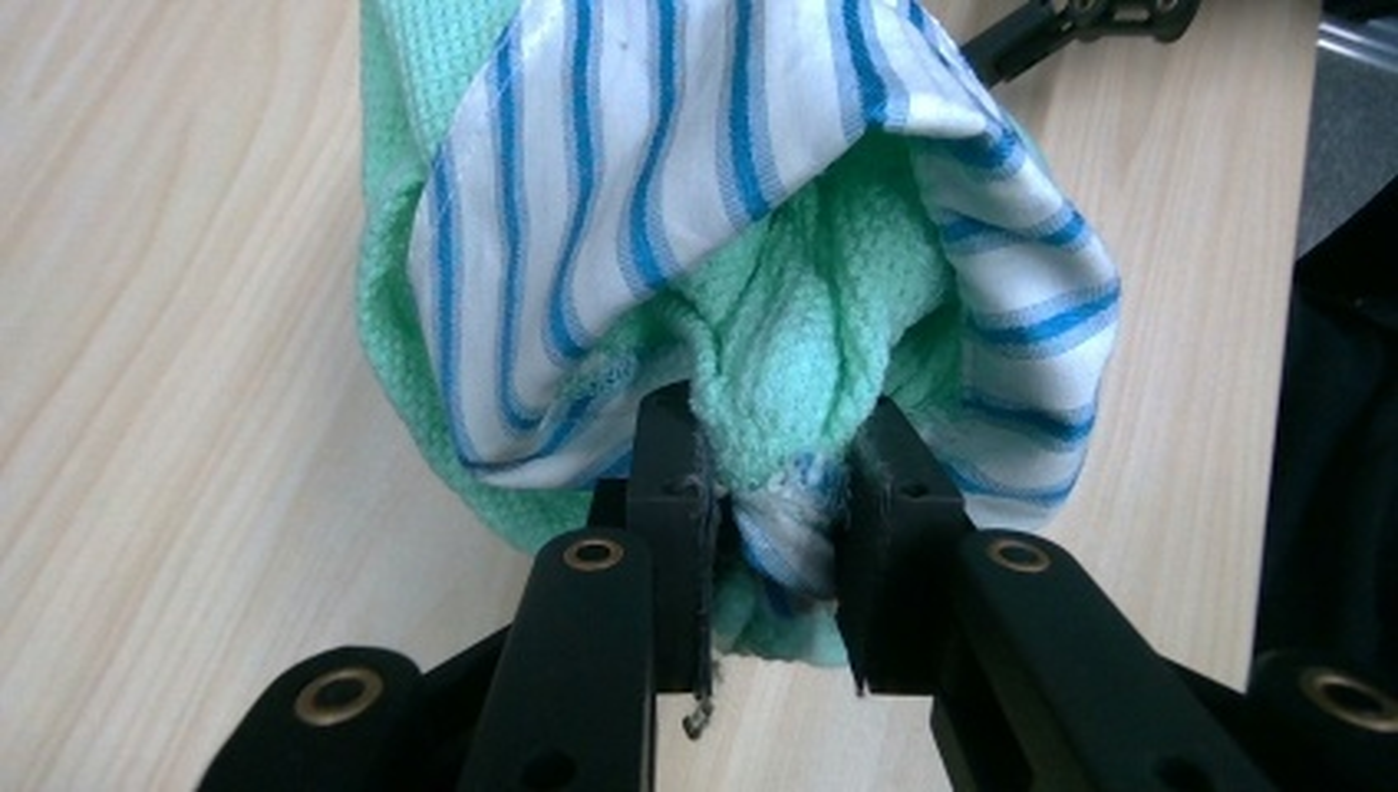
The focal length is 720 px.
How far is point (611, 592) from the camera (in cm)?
6.7
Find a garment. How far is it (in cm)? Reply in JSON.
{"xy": [717, 193], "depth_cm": 7.6}
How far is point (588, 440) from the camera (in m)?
0.11
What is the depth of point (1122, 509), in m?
0.23
